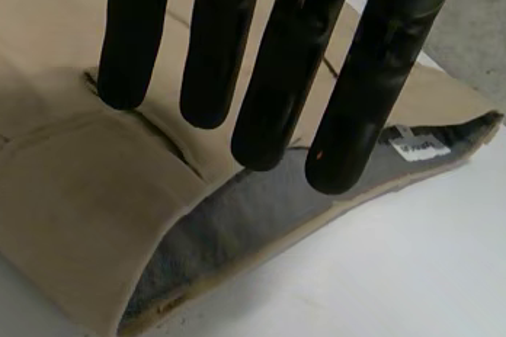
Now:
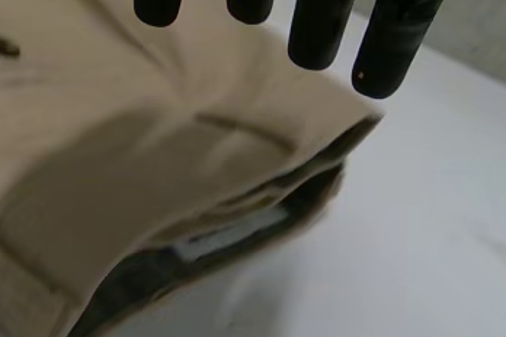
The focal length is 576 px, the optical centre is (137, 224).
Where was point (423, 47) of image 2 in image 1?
out of view
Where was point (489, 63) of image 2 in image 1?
out of view
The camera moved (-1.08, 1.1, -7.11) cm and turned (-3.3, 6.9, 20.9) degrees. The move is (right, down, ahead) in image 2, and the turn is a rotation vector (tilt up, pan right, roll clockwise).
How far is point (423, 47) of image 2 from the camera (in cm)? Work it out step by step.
In image 1: out of view, so can't triangulate
Estimated depth ~ 62.2 cm
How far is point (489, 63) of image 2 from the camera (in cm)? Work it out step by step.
In image 1: out of view, so can't triangulate
Estimated depth ~ 61.2 cm
